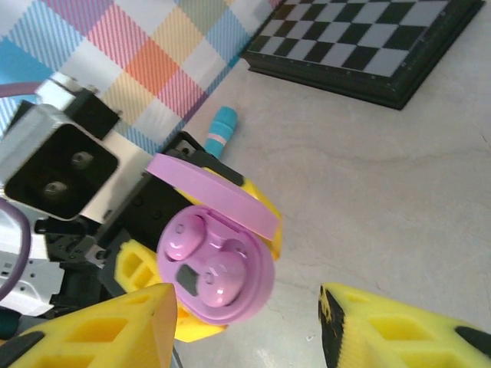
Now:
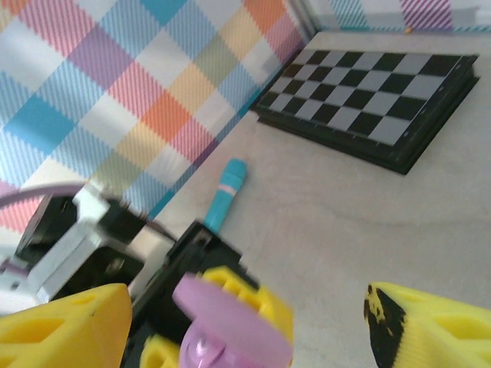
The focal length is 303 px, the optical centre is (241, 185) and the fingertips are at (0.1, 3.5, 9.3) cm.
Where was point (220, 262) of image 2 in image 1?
[203, 164]
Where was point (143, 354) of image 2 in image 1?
[119, 257]
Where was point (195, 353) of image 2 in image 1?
[171, 248]
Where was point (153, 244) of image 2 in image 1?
[131, 152]
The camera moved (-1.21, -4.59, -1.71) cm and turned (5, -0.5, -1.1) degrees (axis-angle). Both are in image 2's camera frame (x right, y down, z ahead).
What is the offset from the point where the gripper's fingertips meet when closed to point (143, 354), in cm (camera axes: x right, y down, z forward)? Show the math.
In image 1: (119, 257)
Lens distortion: small
With the camera's turn undone = (119, 257) rotated by (-5, 0.5, 1.1) degrees = (117, 283)
Disparity in y = 283 − 354 = -71 px
Pixels from centre = 283 − 185 = 98 px
Depth = (focal length × move down − pixels from centre × move ahead) / disparity = (303 × (-4.59) − 98 × (-1.71)) / (-71) = (-1390.77 − (-167.58)) / (-71) = -1223.19 / (-71) = 17.2 cm
Right of the camera ≈ -5.7 cm
Down from the camera ≈ 9.8 cm
Offset = (right, down, depth) − fingertips = (-5.7, 9.8, 17.2) − (0.1, 3.5, 9.3) = (-5.8, 6.3, 7.9) cm
Is that point where the fingertips would close? no
